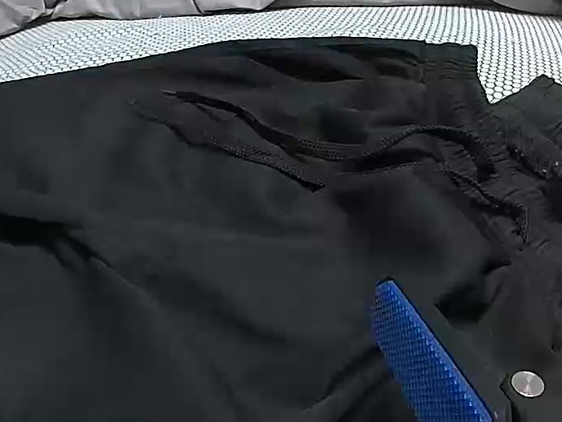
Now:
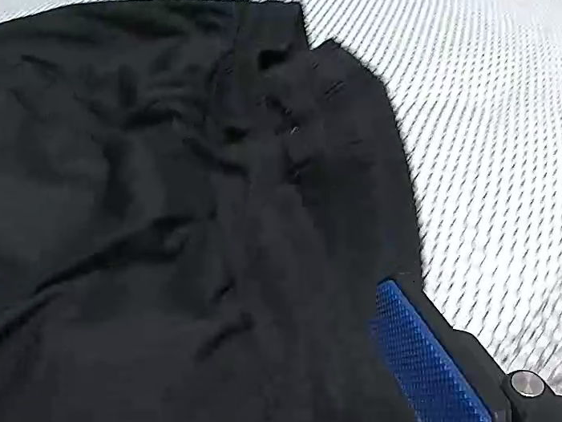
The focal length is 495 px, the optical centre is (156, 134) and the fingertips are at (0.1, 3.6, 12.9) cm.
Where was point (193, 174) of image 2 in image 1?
[462, 213]
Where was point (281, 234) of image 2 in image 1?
out of view
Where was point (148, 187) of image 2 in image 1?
[416, 230]
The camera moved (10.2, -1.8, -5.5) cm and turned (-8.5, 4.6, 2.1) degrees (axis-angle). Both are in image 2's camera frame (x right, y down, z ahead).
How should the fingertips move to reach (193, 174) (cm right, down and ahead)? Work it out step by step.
In image 1: (462, 213)
Lens distortion: too large to triangulate
Depth ≈ 24.7 cm
Right of the camera = (x - centre x) × depth / focal length = (193 - 156) × 24.7 / 495 = 1.8 cm
Down from the camera = (y - centre y) × depth / focal length = (174 - 134) × 24.7 / 495 = 2.0 cm
From the fingertips = (right, down, depth) - fingertips = (1.8, 2.0, 24.7) - (0.1, 3.6, 12.9) = (1.7, -1.6, 11.8) cm
Between the fingers? no
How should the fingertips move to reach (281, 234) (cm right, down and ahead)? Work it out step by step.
In image 1: out of view, so can't triangulate
Depth ≈ 21.3 cm
Right of the camera ≈ 5.6 cm
Down from the camera ≈ 4.5 cm
From the fingertips = (right, down, depth) - fingertips = (5.6, 4.5, 21.3) - (0.1, 3.6, 12.9) = (5.5, 0.9, 8.4) cm
Between the fingers? no
